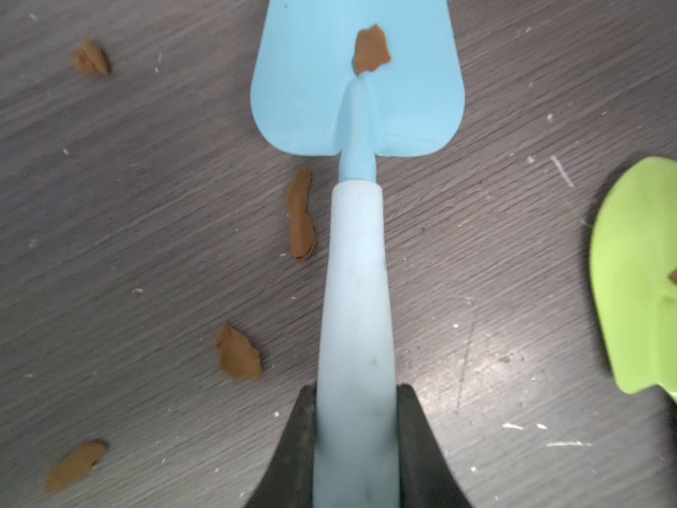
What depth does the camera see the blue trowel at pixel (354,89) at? 10.9 cm
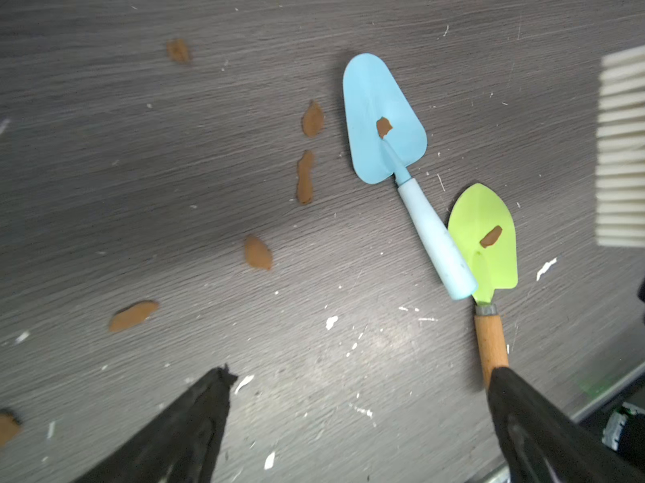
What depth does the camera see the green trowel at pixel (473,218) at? 23.6 cm
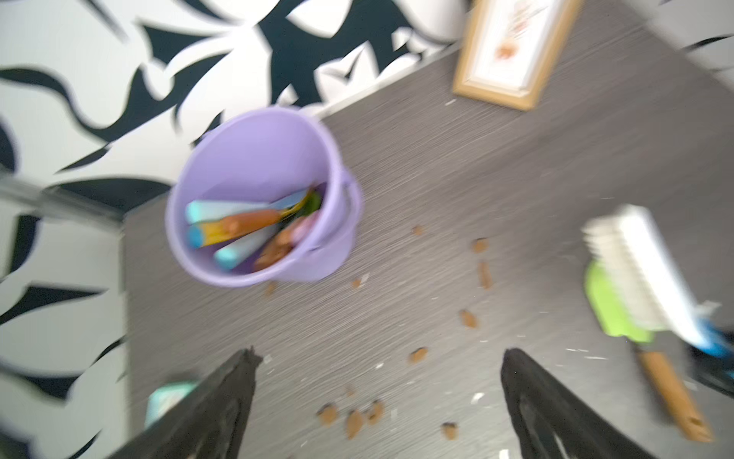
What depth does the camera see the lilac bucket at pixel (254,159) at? 36.9 cm
